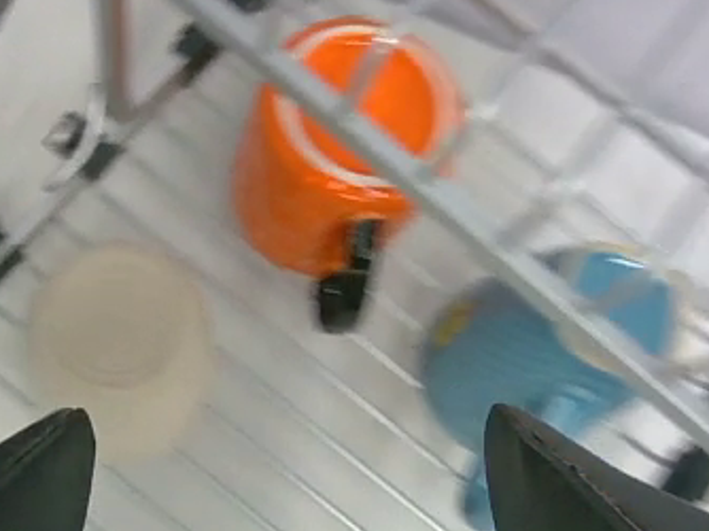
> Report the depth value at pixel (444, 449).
0.39 meters
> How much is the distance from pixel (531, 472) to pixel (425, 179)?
0.13 meters
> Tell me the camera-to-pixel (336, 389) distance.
0.39 meters
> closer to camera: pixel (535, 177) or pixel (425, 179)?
pixel (425, 179)
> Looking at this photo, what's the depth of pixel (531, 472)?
0.12 meters
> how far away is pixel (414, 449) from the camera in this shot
0.39 meters
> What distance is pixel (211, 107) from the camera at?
0.41 meters
